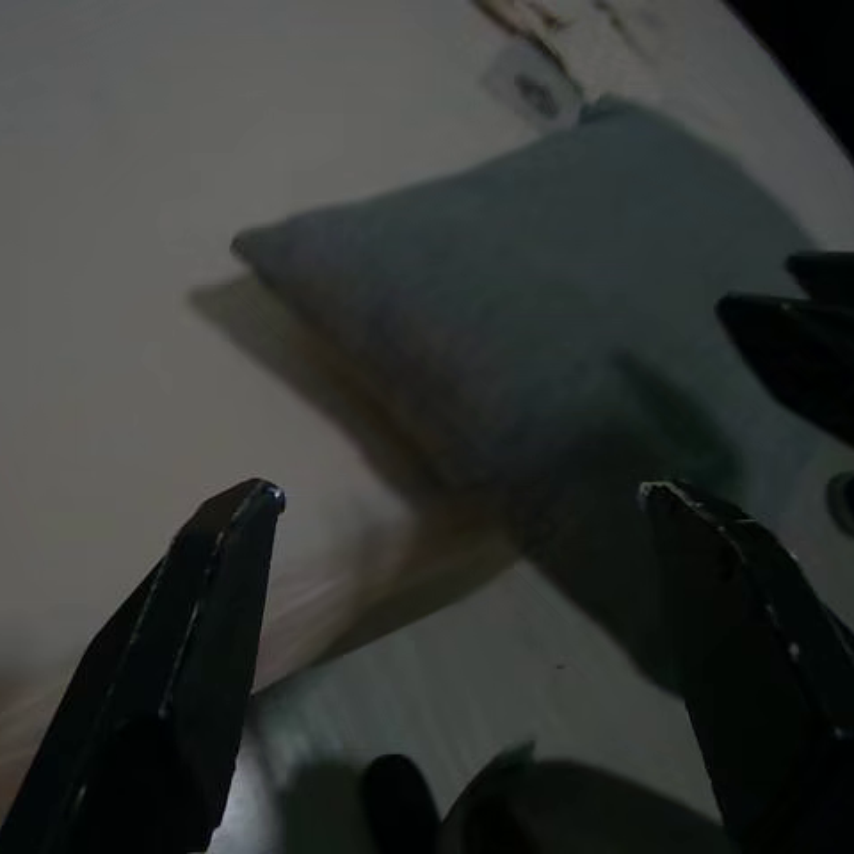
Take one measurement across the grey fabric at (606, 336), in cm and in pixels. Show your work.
Real span ~ 22.6 cm
Endpoints: (438, 180), (780, 499)
Span in pixels = sqrt((780 - 438)**2 + (499 - 180)**2) = 468 px
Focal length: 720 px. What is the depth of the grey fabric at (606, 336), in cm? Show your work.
Distance = focal length * real span / span in pixels = 720 * 22.6 / 468 = 34.8 cm
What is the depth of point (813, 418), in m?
0.188
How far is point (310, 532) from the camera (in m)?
0.357
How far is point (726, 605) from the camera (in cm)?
8.3
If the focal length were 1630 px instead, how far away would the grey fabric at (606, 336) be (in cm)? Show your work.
Distance = focal length * real span / span in pixels = 1630 * 22.6 / 468 = 78.7 cm
